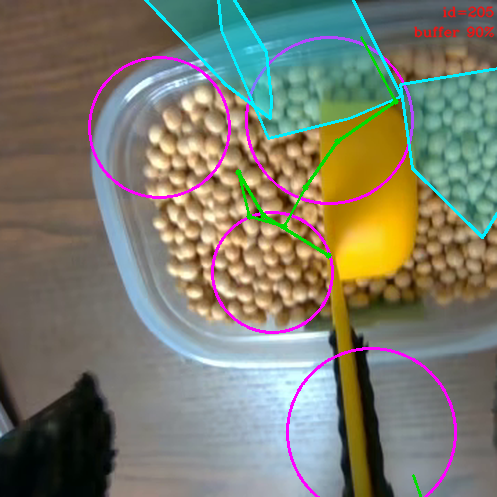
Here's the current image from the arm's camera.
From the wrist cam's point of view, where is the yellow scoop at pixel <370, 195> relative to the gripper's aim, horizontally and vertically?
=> 27 mm right, 26 mm up
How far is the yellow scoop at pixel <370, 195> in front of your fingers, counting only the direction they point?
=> About 68 mm
